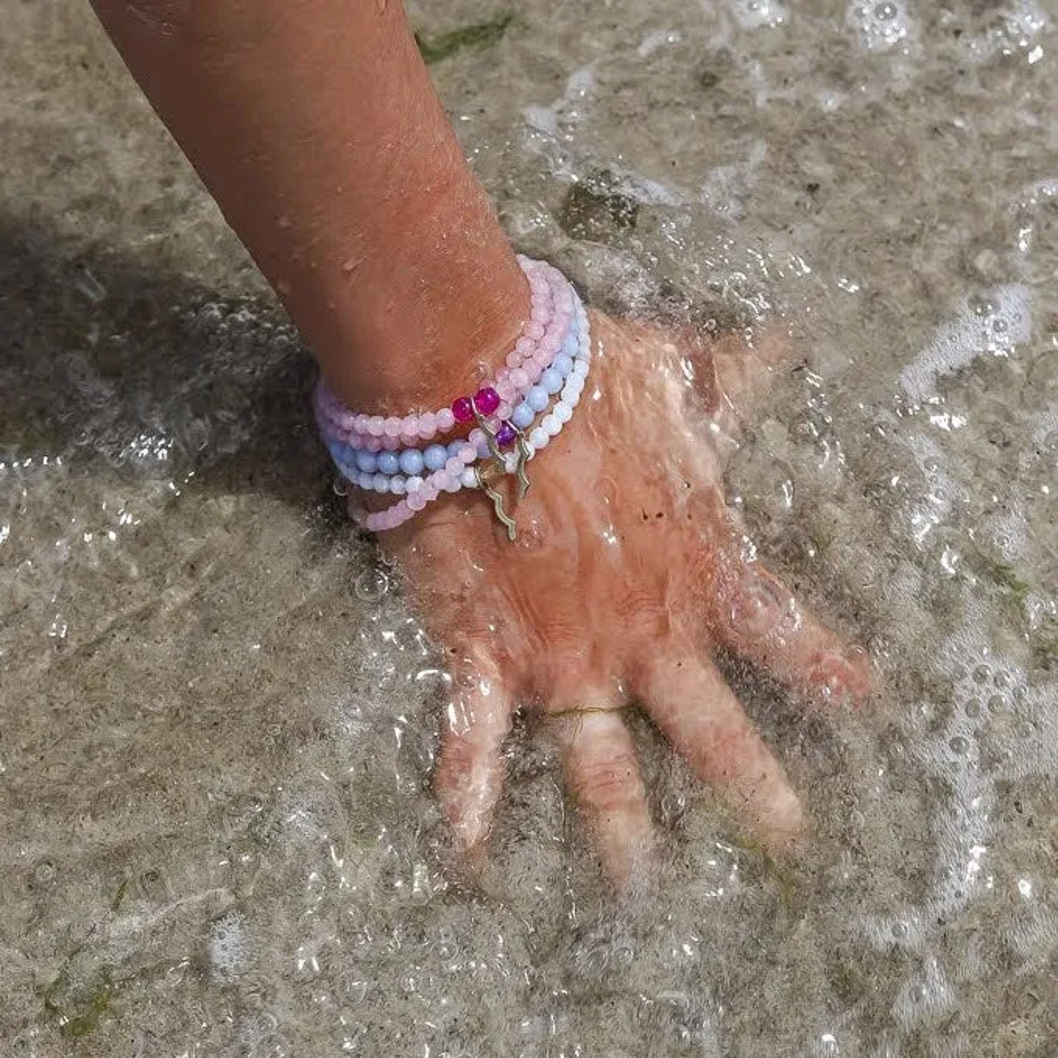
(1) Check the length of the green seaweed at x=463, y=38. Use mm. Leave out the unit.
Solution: 28
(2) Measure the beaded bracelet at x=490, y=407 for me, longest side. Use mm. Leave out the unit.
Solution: 63
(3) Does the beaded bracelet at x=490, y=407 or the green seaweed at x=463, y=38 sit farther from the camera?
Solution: green seaweed
